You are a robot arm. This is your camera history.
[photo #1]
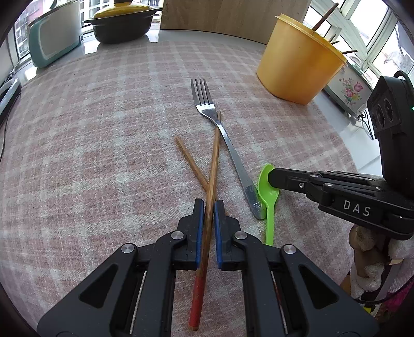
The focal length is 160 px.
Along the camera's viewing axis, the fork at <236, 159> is 16.4 cm out.
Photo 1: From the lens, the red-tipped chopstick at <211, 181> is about 14.0 cm away.
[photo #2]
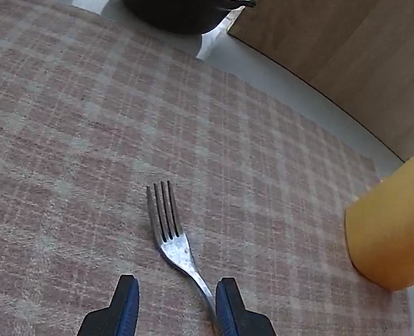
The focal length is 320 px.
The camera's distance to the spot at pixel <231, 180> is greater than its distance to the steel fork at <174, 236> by 6.7 cm.
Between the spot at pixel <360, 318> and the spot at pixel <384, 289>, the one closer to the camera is the spot at pixel <360, 318>.
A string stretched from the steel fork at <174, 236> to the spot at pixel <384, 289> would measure 28.8 cm.
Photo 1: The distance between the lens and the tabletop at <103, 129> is 14.4 cm.
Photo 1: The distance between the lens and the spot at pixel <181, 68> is 22.5 cm.
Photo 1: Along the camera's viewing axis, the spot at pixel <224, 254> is 6.9 cm out.
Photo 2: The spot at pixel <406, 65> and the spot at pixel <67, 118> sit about 59.0 cm from each other.
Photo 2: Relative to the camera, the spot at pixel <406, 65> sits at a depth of 51.2 cm.
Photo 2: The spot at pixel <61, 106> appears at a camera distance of 22.4 cm.
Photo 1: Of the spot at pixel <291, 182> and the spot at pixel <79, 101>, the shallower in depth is the spot at pixel <291, 182>.
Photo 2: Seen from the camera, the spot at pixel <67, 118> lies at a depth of 22.0 cm.
